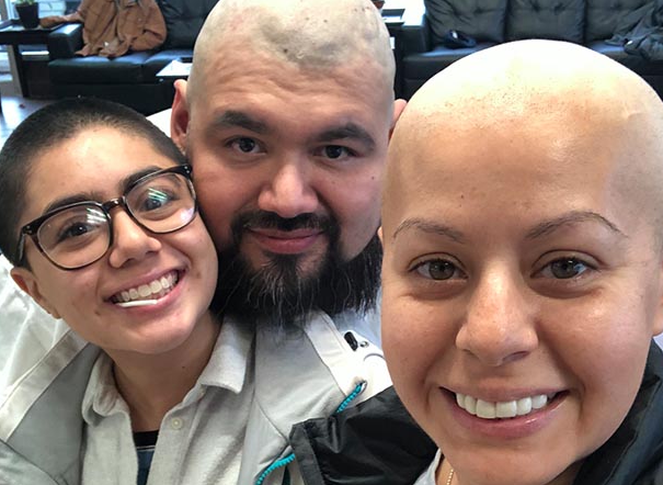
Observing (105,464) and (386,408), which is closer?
(386,408)

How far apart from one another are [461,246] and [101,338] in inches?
27.5

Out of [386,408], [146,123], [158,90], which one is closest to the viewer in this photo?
[386,408]

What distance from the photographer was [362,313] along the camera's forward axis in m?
1.53

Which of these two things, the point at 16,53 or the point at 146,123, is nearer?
the point at 146,123

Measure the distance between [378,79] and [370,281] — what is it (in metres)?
0.41

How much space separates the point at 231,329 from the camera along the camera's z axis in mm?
1363

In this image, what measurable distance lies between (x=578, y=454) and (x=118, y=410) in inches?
34.1

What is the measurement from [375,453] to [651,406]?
428 mm

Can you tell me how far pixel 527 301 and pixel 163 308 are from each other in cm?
65

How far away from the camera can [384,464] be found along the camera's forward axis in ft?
3.62

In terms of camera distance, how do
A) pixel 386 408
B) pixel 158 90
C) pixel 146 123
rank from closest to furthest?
pixel 386 408 → pixel 146 123 → pixel 158 90

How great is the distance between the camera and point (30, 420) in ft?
4.36

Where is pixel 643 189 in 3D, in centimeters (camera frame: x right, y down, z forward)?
(30, -5, 72)

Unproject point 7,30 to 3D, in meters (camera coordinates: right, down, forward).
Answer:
(-2.81, -1.84, 6.34)

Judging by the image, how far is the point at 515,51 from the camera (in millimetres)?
771

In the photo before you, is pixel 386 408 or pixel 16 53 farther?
pixel 16 53

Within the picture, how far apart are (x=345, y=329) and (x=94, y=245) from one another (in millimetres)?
514

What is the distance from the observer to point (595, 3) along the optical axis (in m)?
6.27

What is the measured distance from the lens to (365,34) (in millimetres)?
1339

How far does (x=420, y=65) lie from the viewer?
5.96m

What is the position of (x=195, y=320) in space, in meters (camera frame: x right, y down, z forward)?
(-0.23, 0.13, 1.22)

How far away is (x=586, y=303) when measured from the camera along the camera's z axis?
0.70 metres
